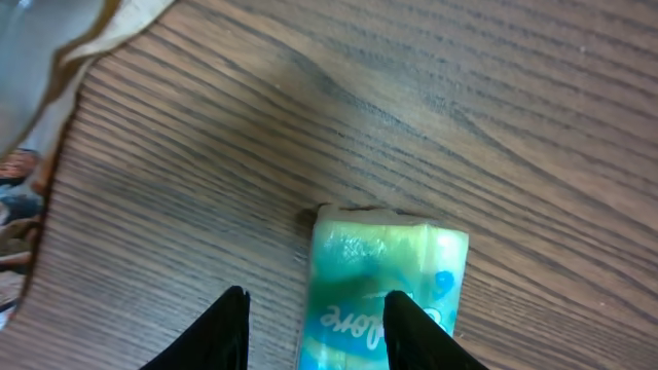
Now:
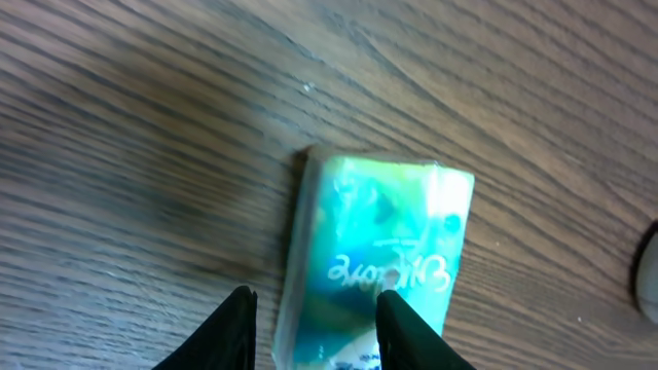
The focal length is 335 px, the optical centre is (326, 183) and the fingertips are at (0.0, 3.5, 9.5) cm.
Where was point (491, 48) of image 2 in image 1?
[591, 115]
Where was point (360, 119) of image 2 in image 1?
[458, 184]
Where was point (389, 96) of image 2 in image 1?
[485, 163]
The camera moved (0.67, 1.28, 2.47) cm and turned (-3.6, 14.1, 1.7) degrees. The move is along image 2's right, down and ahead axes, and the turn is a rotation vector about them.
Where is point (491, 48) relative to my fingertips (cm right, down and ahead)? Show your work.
In image 1: (591, 115)
Lens distortion: small
Without the rotation = (591, 115) rotated by (3.6, -14.1, -1.7) degrees = (477, 98)
Parallax in y = 98 − 48 = 50 px
Pixels from centre = 98 − 183 = -85 px
Depth = (focal length × move down − pixels from centre × move ahead) ÷ parallax = (335 × 1.28 − (-85) × 2.47) ÷ 50 = (428.8 − (-209.95)) ÷ 50 = 638.75 ÷ 50 = 12.8 cm
Right of the camera = (x − centre x) × depth ÷ focal length = (491 − 326) × 12.8 ÷ 335 = 6.3 cm
Down from the camera = (y − centre y) × depth ÷ focal length = (48 − 183) × 12.8 ÷ 335 = -5.2 cm
Offset = (right, down, depth) − fingertips = (6.3, -5.2, 12.8) − (0.0, 3.5, 9.5) = (6.3, -8.7, 3.3) cm
Would closing now pinch that exact spot? no
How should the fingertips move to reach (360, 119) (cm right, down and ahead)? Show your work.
In image 1: (458, 184)
Lens distortion: small
Without the rotation = (458, 184) rotated by (3.6, -14.1, -1.7) degrees = (369, 161)
Parallax in y = 161 − 119 = 42 px
Pixels from centre = 161 − 183 = -22 px
Depth = (focal length × move down − pixels from centre × move ahead) ÷ parallax = (335 × 1.28 − (-22) × 2.47) ÷ 42 = (428.8 − (-54.34)) ÷ 42 = 483.14 ÷ 42 = 11.5 cm
Right of the camera = (x − centre x) × depth ÷ focal length = (360 − 326) × 11.5 ÷ 335 = 1.2 cm
Down from the camera = (y − centre y) × depth ÷ focal length = (119 − 183) × 11.5 ÷ 335 = -2.2 cm
Offset = (right, down, depth) − fingertips = (1.2, -2.2, 11.5) − (0.0, 3.5, 9.5) = (1.2, -5.7, 2.0) cm
Would closing now pinch that exact spot? no
